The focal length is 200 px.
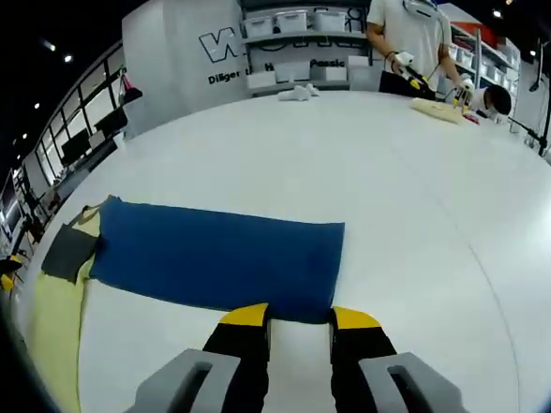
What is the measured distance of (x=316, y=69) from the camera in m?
1.832

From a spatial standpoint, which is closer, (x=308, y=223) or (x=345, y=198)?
(x=308, y=223)

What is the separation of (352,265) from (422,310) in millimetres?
66

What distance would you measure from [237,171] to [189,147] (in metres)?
0.227

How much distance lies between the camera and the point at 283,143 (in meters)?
0.337

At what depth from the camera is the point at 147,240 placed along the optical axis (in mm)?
201

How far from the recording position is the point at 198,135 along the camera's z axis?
498mm

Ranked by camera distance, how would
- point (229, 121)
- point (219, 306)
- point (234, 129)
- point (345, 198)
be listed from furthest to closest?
1. point (229, 121)
2. point (234, 129)
3. point (345, 198)
4. point (219, 306)

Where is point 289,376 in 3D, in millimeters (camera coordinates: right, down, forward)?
(5, 102, 86)

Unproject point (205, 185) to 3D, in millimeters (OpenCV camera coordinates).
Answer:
(-99, -30, 269)

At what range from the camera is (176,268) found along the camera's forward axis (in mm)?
163

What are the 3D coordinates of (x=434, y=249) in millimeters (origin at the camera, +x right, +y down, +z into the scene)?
(139, 37, 130)

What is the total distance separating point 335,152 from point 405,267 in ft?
0.682

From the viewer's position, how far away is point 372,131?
13.56 inches

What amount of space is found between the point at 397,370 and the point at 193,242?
192mm

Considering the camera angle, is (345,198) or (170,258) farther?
(345,198)

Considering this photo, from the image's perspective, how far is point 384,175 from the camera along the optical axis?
0.729ft

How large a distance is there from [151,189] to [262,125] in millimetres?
286

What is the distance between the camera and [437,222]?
0.151m

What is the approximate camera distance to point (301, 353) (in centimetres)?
9.7

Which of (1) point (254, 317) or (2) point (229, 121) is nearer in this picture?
(1) point (254, 317)

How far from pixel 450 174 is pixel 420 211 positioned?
0.412 feet

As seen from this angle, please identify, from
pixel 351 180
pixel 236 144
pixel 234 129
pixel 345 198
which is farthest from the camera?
pixel 234 129
